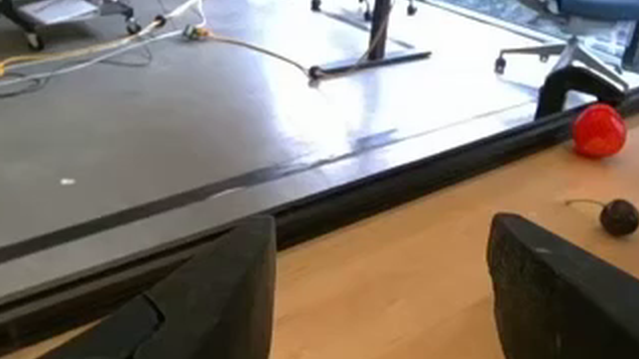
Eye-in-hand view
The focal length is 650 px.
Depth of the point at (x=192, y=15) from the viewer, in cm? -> 309.6 centimetres.
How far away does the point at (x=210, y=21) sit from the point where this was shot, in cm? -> 305.0 centimetres.
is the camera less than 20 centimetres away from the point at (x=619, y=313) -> Yes.
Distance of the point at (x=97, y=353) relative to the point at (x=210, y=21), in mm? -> 3124 millimetres.
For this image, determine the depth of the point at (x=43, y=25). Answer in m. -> 2.556 metres.
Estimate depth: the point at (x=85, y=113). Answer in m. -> 2.149 metres.
